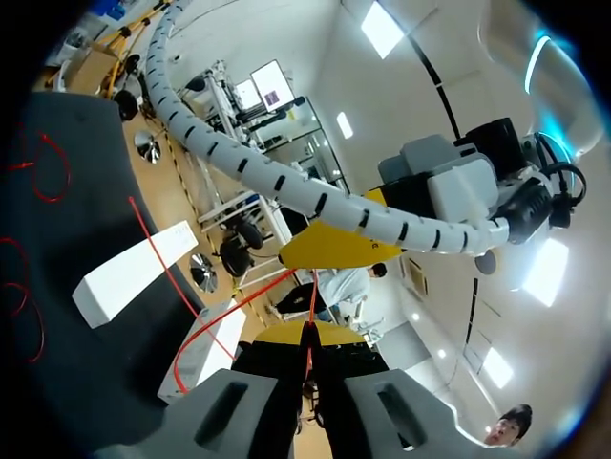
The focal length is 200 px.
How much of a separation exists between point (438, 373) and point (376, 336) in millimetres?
2689

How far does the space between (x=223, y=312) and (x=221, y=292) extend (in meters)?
1.602

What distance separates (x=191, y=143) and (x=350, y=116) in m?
4.350

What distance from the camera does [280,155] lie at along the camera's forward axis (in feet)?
17.231

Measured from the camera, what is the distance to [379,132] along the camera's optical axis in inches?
113.70

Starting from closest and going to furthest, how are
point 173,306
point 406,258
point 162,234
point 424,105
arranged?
point 162,234 → point 173,306 → point 424,105 → point 406,258

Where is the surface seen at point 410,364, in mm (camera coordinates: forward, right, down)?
(4049, 2645, 3477)

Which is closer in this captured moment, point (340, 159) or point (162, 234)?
point (162, 234)

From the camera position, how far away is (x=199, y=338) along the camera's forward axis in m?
0.324

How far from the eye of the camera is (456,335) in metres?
2.565

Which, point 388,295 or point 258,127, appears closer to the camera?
point 258,127

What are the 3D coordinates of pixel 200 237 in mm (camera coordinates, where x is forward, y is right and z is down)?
(1805, -1107, 38)

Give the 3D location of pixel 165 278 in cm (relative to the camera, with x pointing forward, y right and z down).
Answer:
(36.7, -33.2, 10.3)

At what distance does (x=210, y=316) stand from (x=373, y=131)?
11.666 feet

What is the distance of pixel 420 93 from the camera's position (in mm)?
1478

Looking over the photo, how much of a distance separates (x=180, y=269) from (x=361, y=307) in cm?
231.5

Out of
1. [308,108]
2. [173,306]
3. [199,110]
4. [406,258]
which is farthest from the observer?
[308,108]

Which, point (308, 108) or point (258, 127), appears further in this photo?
point (308, 108)

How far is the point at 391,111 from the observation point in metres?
2.206

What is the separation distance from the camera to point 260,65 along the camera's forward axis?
2507 millimetres

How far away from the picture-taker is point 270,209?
1.910m

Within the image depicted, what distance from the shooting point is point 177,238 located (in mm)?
325

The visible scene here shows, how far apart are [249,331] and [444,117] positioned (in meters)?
2.944
